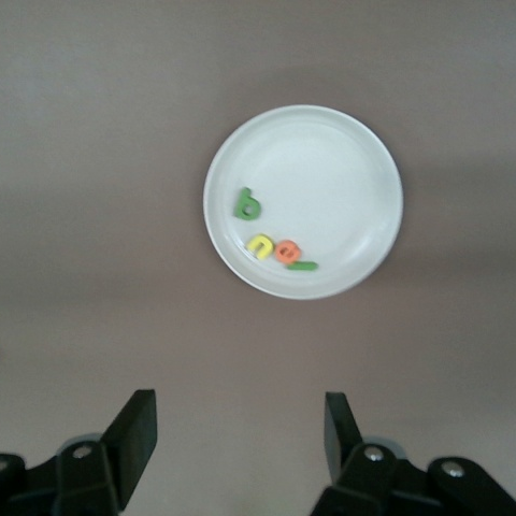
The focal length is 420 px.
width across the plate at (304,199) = 7.8 in
